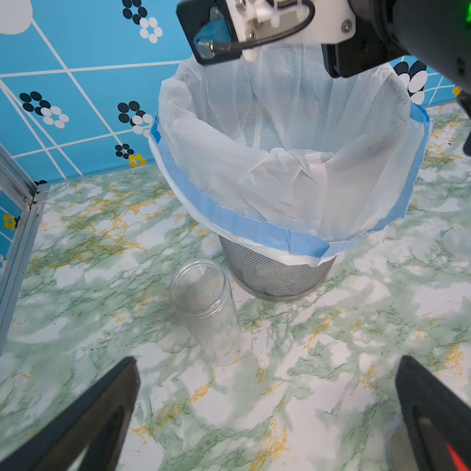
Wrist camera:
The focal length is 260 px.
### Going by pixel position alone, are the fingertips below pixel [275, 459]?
No.

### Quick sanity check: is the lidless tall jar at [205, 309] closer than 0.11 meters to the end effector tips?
no

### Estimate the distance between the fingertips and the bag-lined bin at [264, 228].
Looks like 155 millimeters.

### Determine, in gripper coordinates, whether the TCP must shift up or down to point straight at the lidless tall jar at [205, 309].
It's down.

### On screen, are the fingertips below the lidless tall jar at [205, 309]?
Yes.

